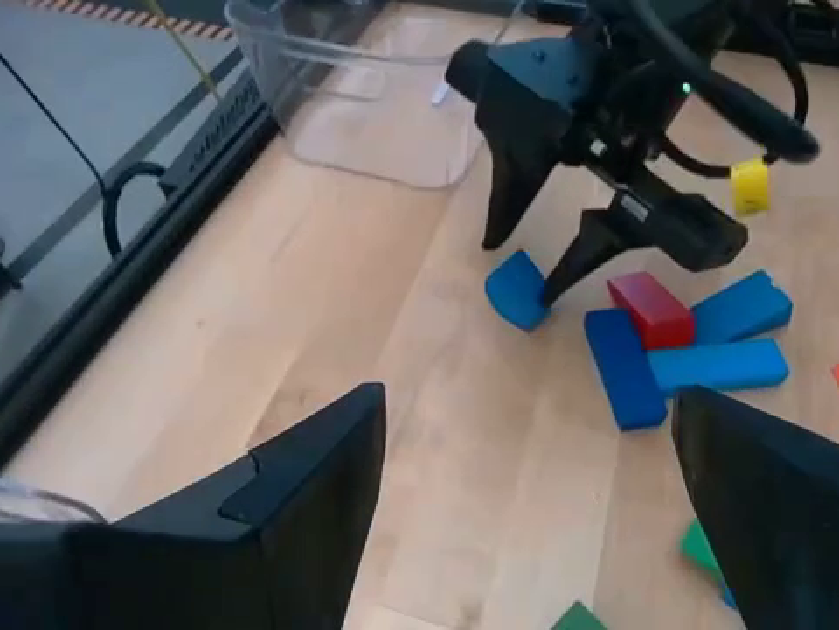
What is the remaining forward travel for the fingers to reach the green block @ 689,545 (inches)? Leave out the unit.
4.2
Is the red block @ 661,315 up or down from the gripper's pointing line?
down
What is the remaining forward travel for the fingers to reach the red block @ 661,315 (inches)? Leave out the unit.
8.1
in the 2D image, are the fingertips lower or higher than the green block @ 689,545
higher
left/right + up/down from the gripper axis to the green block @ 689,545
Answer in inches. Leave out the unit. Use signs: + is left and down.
(-3.3, 4.9)
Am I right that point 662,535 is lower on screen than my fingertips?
yes
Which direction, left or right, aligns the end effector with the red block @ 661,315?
right
